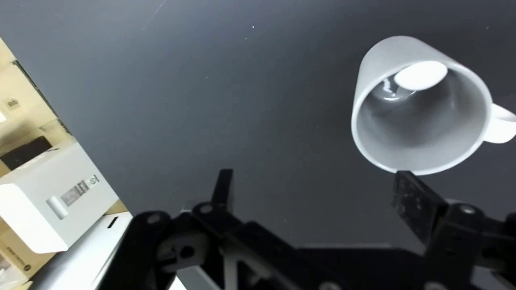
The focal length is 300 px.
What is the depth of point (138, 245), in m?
0.094
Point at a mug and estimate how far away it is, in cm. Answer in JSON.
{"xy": [423, 122], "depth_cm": 25.9}
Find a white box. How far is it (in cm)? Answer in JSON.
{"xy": [58, 195], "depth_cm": 126.5}
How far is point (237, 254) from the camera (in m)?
0.090
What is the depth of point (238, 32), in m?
0.331
